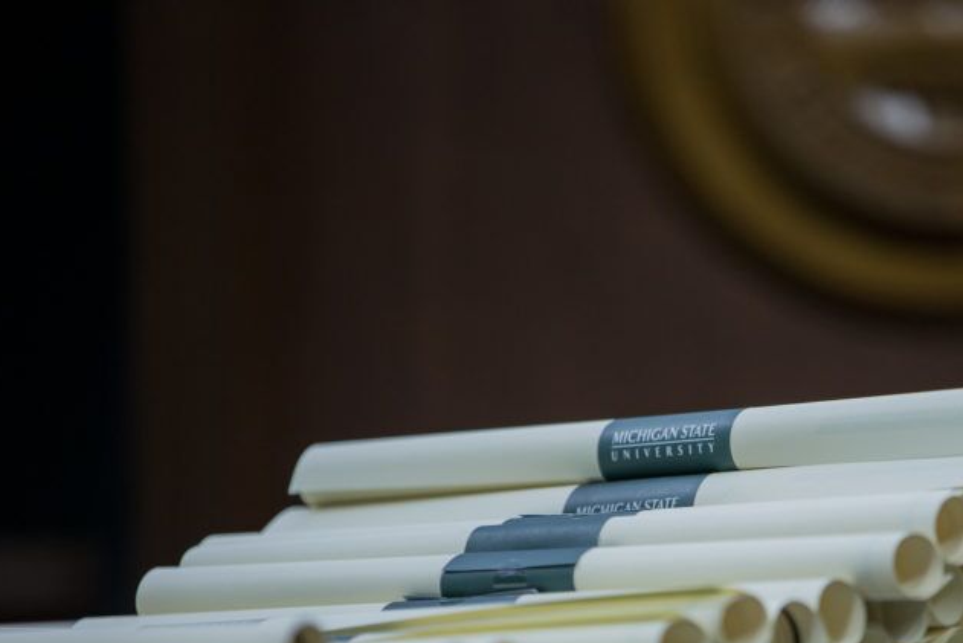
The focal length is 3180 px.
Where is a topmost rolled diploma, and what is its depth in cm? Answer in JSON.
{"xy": [702, 443], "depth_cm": 94.8}
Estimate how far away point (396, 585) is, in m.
0.933
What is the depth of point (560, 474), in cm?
98.7
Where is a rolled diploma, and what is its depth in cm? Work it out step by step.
Pixel: (554, 571)
Edge pixels: (142, 590), (936, 559)
Size in pixels = √((936 − 142)² + (590 − 559)²) = 795 px
Physical size ≈ 22.1 cm
Distance = focal length × physical size ÷ size in pixels = 3180 × 22.1 ÷ 795 = 88.4 cm
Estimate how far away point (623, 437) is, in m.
0.970
